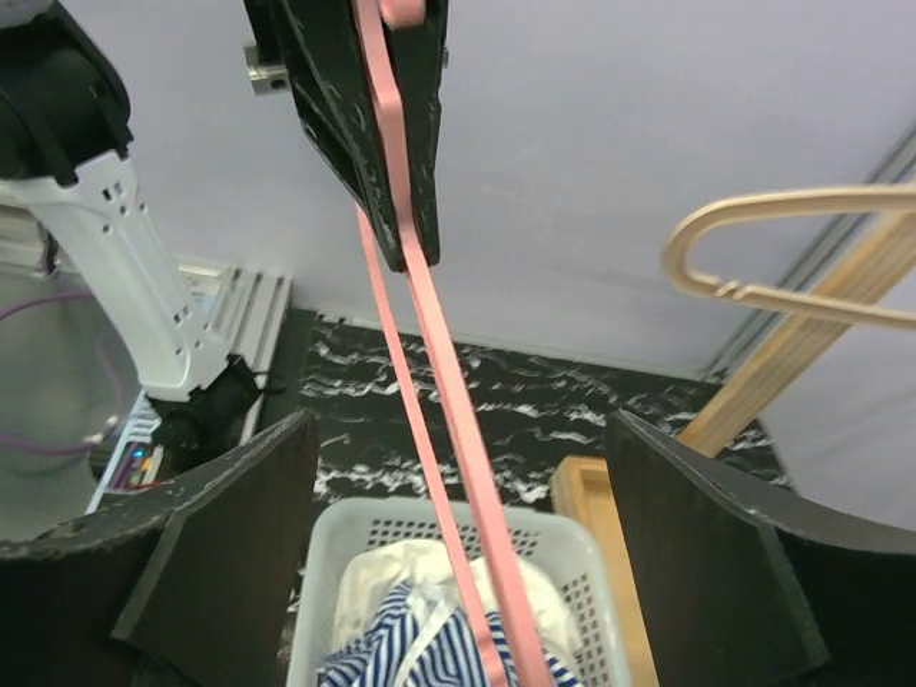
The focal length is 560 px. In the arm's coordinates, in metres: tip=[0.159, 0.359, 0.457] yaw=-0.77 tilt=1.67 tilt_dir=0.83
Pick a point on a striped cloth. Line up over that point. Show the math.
Striped cloth: pixel (418, 643)
Going straight down, the gripper lands: below the image
Gap right in the image: about 0.055 m
Gap up in the image: about 0.048 m
Image right, in the arm's axes = (cos(yaw), sin(yaw)) = (cos(-0.77), sin(-0.77)) = (0.718, -0.696)
Image up, in the arm's axes = (-sin(yaw), cos(yaw)) = (0.696, 0.718)
Move = gap right * image right + gap up * image up = 0.055 * (0.718, -0.696) + 0.048 * (0.696, 0.718) = (0.073, -0.004) m
New position = tip + move = (0.159, 0.359) + (0.073, -0.004) = (0.232, 0.355) m
Length of the move = sqrt(0.073^2 + (-0.004)^2) = 0.073 m
Already lined up (within 0.02 m)? 0.073 >= 0.02, so no
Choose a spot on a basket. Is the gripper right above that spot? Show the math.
Basket: pixel (358, 525)
Going straight down, the gripper lands: below the image
Gap right in the image: about 0.003 m
Gap up in the image: about 0.156 m
Image right, in the arm's axes = (cos(yaw), sin(yaw)) = (cos(-0.77), sin(-0.77)) = (0.718, -0.696)
Image up, in the arm's axes = (-sin(yaw), cos(yaw)) = (0.696, 0.718)
Move = gap right * image right + gap up * image up = 0.003 * (0.718, -0.696) + 0.156 * (0.696, 0.718) = (0.111, 0.110) m
New position = tip + move = (0.159, 0.359) + (0.111, 0.110) = (0.270, 0.469) m
Length of the move = sqrt(0.111^2 + 0.110^2) = 0.156 m
Lined up (within 0.02 m)? 0.156 >= 0.02, so no
